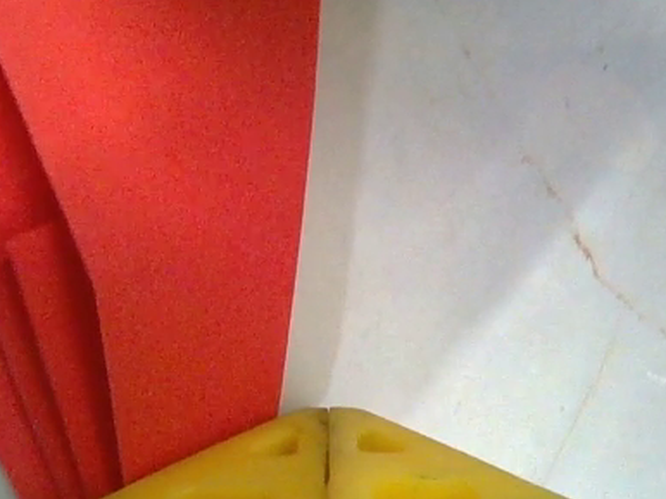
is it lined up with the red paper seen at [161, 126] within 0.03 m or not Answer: no
